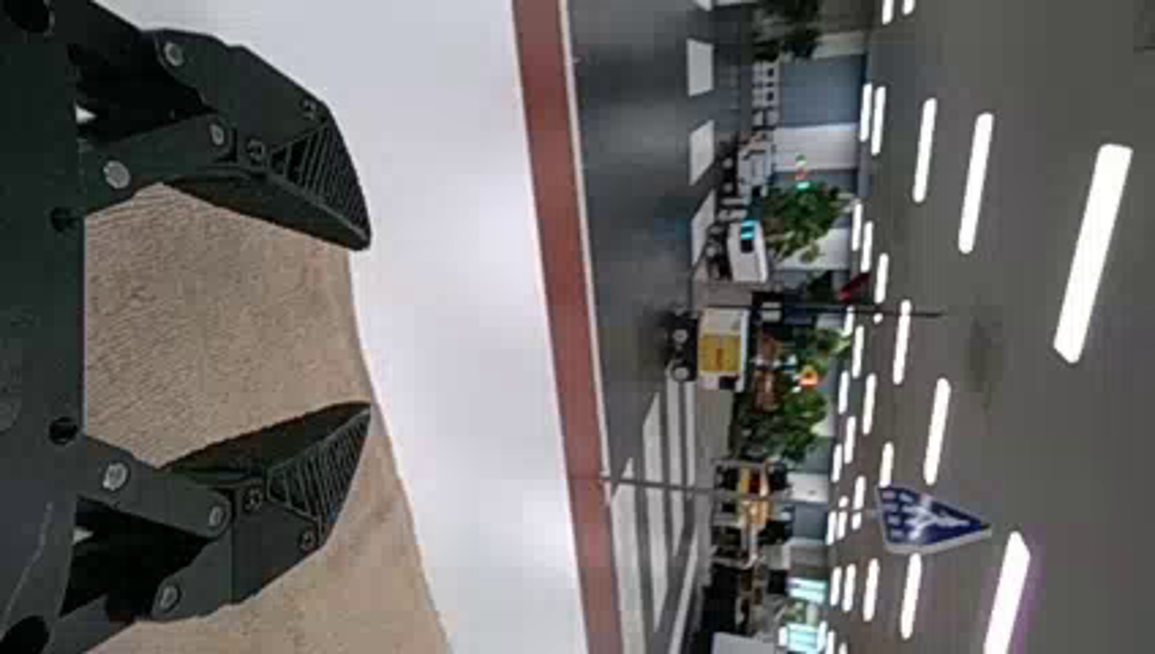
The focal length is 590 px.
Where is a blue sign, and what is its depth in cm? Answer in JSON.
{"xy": [927, 521], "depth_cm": 289.3}
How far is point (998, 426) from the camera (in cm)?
458.2
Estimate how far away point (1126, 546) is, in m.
2.89
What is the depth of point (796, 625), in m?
10.20
